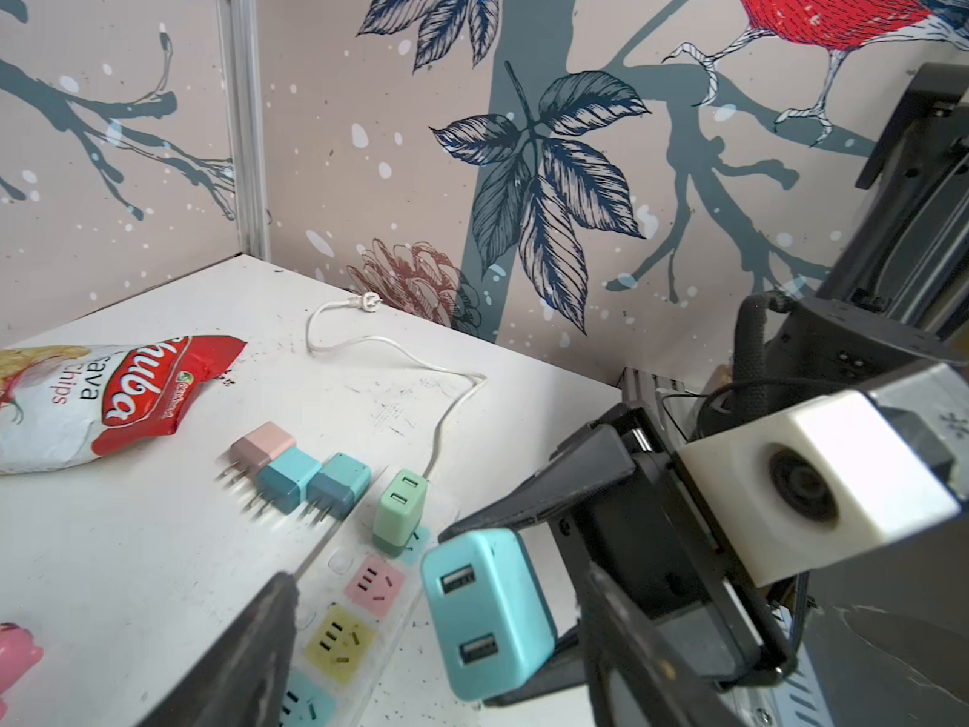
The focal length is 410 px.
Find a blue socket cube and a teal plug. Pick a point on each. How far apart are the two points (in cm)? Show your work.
Blue socket cube: pixel (484, 597), depth ≈ 12.3 cm
Teal plug: pixel (404, 498), depth ≈ 30.5 cm
Gap across the image ≈ 5.0 cm
Depth gap = 30.5 − 12.3 = 18.2 cm
Distance = √(gap across the image² + depth gap²) = √(5.0² + 18.2²) = 18.9 cm
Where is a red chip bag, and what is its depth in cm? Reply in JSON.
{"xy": [12, 410], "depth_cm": 33.8}
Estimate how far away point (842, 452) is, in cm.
9.8
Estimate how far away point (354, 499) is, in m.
0.371
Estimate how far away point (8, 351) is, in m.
0.413
